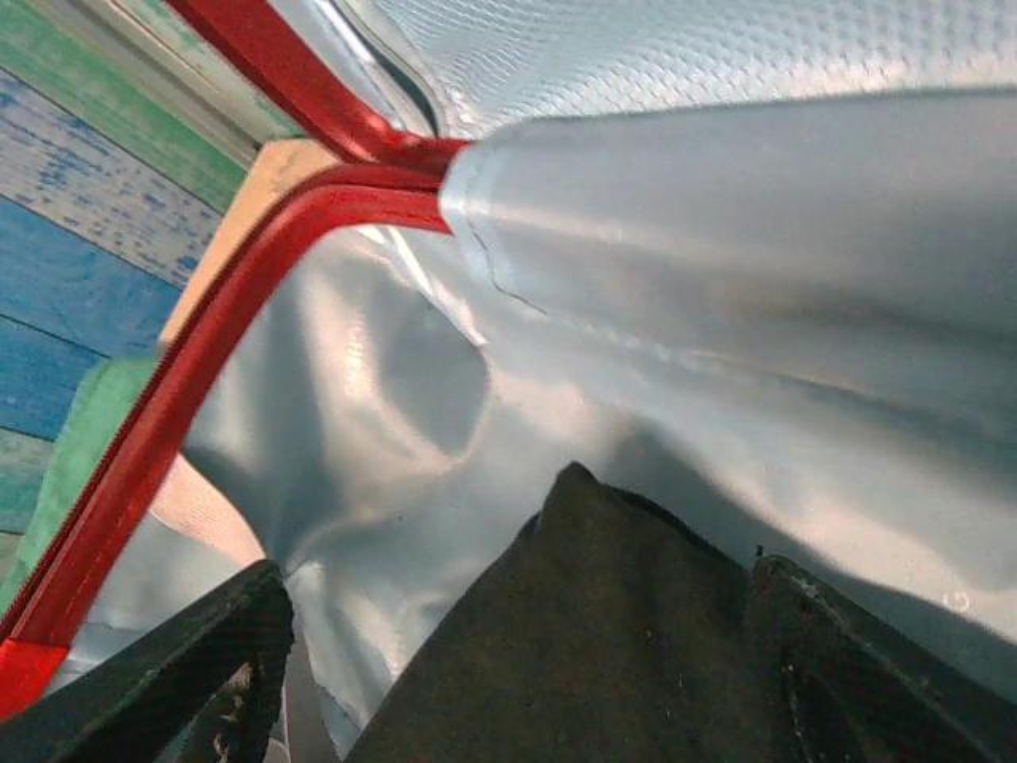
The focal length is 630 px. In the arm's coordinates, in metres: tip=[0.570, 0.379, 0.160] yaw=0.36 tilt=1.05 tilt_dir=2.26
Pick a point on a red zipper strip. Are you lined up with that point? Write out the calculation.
Red zipper strip: pixel (340, 197)
Where the gripper would land if lowered straight down: (554, 599)
Offset right in the picture ≈ -0.077 m
Offset up in the picture ≈ 0.133 m
Picture right, in the arm's axes = (cos(yaw), sin(yaw)) = (cos(0.36), sin(0.36)) = (0.936, 0.352)
Picture up, in the arm's axes = (-sin(yaw), cos(yaw)) = (-0.352, 0.936)
Move = offset right × picture right + offset up × picture up = -0.077 × (0.936, 0.352) + 0.133 × (-0.352, 0.936) = (-0.119, 0.097) m
Target = tip + move = (0.570, 0.379) + (-0.119, 0.097) = (0.451, 0.476) m
Length of the move = √((-0.119)² + 0.097²) = 0.154 m
Lined up (within 0.02 m)? 0.154 ≥ 0.02, so no
